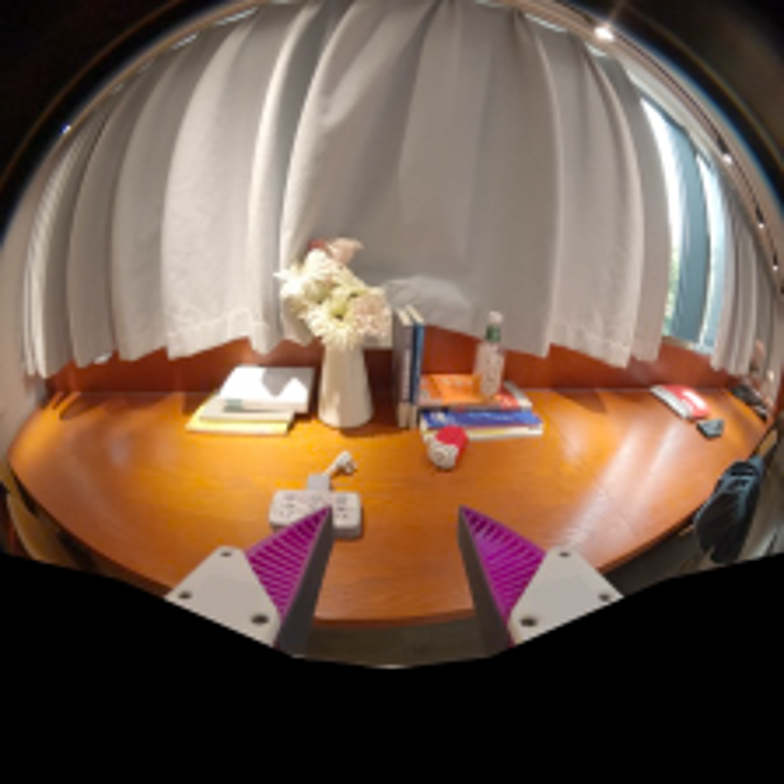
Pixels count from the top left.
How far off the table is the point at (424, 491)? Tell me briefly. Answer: Its height is 0.000 meters.
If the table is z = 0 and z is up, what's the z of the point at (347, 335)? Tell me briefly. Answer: Its height is 0.234 meters.
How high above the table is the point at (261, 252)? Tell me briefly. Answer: It's 0.388 meters up.
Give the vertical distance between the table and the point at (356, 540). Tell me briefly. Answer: It's 0.000 meters up.
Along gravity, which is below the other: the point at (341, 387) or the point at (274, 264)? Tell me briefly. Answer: It's the point at (341, 387).
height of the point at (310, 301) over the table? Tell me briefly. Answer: Its height is 0.289 meters.
